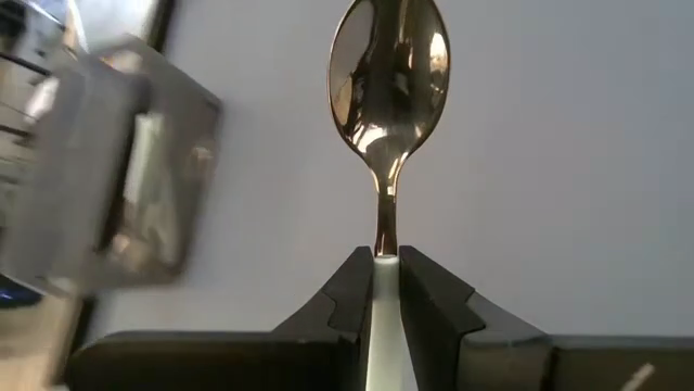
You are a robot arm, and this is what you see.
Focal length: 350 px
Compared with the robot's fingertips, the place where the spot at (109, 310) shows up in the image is lower.
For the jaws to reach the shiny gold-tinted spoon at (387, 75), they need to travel 0 centimetres right, 5 centimetres up and 1 centimetre forward.
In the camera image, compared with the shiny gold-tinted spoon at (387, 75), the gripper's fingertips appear lower.
